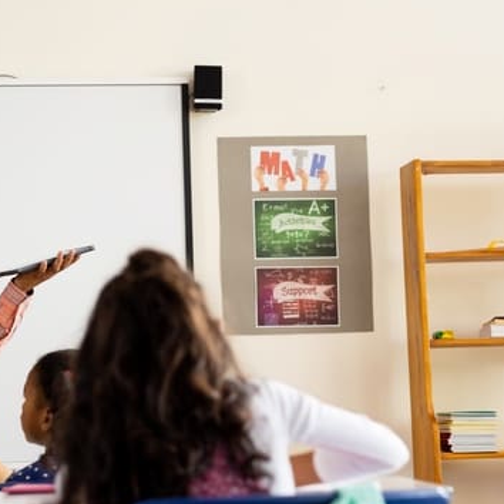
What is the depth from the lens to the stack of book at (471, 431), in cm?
459.4
